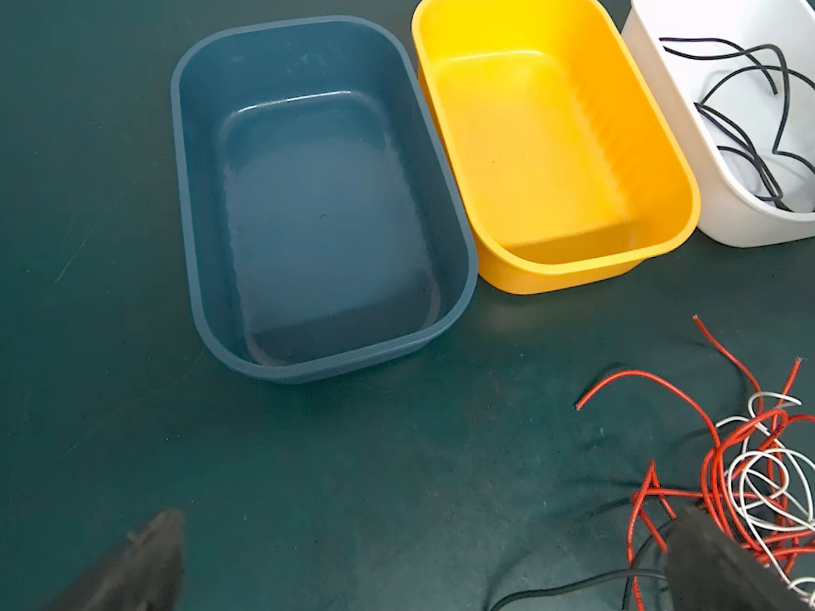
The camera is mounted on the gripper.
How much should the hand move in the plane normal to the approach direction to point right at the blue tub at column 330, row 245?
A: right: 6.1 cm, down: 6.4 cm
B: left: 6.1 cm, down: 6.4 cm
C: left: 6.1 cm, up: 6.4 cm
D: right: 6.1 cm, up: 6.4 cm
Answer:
B: left: 6.1 cm, down: 6.4 cm
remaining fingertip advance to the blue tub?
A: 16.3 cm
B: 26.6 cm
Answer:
B: 26.6 cm
